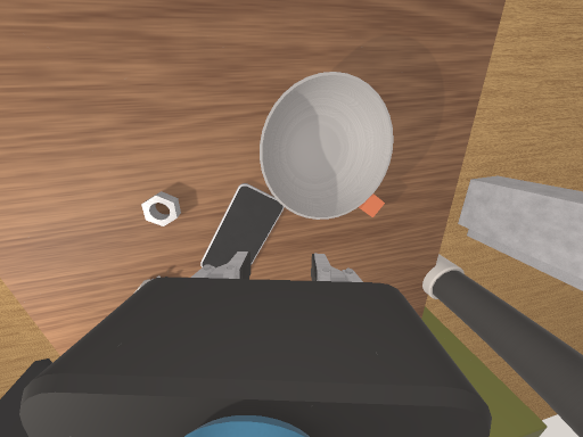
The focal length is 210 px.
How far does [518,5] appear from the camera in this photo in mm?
931

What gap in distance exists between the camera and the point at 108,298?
1.099ft

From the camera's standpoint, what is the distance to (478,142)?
45.74 inches

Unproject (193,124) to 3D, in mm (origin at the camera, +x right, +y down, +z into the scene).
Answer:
(-125, -119, 267)

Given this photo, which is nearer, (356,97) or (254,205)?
(356,97)

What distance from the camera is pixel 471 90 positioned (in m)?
0.326

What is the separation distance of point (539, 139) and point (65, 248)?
207.0 centimetres

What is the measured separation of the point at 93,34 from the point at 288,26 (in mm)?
207

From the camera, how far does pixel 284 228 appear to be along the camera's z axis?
1.151 feet

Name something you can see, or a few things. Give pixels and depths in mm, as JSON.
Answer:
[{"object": "phone", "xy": [243, 225], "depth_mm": 325}, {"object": "cube", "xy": [371, 205], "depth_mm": 334}, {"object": "nut", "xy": [156, 214], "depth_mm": 291}, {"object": "bowl", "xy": [326, 145], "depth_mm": 308}]

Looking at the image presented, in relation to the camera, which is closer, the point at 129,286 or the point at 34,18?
the point at 34,18

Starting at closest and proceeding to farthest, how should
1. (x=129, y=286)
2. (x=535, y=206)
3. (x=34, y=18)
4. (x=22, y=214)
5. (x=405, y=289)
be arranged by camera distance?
(x=34, y=18) → (x=22, y=214) → (x=129, y=286) → (x=405, y=289) → (x=535, y=206)

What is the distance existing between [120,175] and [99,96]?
90mm

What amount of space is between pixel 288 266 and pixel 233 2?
36.4 cm

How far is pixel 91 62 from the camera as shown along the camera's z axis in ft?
0.742

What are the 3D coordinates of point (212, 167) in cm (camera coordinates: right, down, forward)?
(-11.0, -7.0, 29.2)

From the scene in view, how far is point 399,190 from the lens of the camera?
14.52 inches

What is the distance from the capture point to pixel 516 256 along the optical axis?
1159 millimetres
